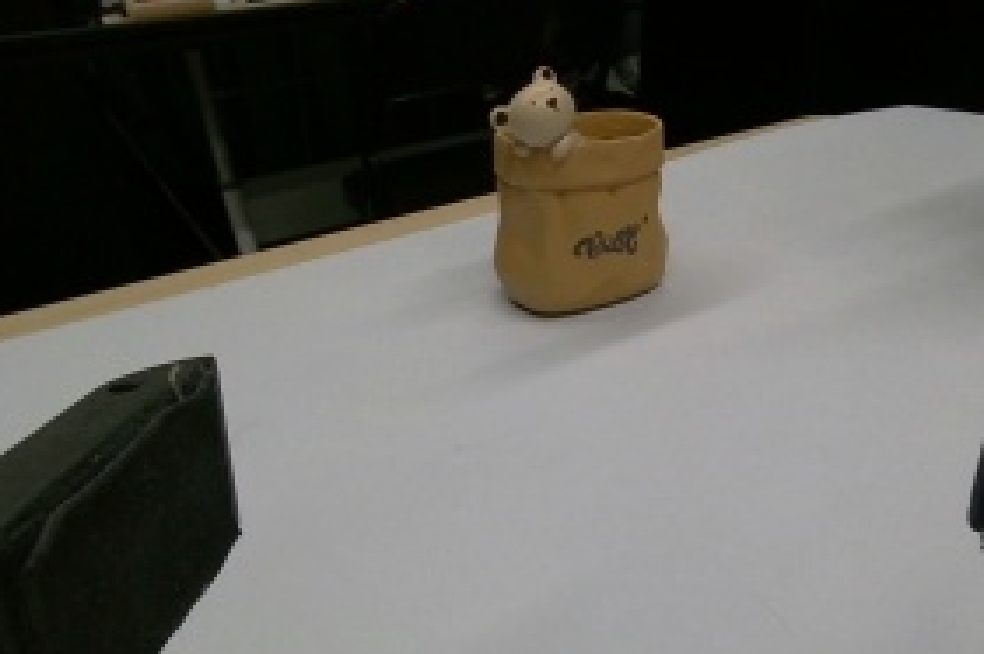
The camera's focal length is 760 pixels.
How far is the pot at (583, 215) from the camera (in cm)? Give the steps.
Real size ≈ 7.3 cm
Edges: (497, 192), (658, 187)
Size in the image = √((658 − 497)² + (192 − 187)²) = 161 px
Distance from the camera = focal length × real size ÷ size in the image = 760 × 7.3 ÷ 161 = 34.5 cm
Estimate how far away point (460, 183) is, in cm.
136.0
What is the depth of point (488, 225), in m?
0.477
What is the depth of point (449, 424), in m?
0.284
